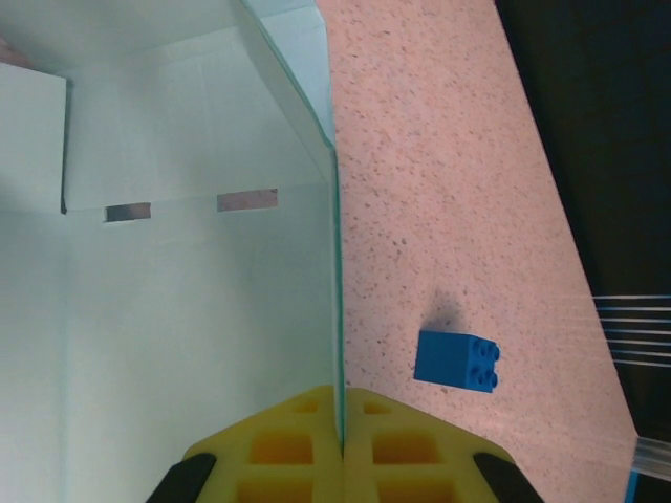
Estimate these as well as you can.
[request] Determine the distance from the cube near (x=456, y=362) to the paper box near (x=189, y=313). I need it in cm.
[reply] 16.4 cm
[request] Determine the distance from the spot at pixel (x=138, y=292) to the spot at pixel (x=612, y=481). I need it in cm.
[reply] 60.0 cm
[request] Determine the distance from the spot at pixel (x=123, y=204) to the spot at pixel (x=130, y=27). I need it in cm.
[reply] 5.7 cm
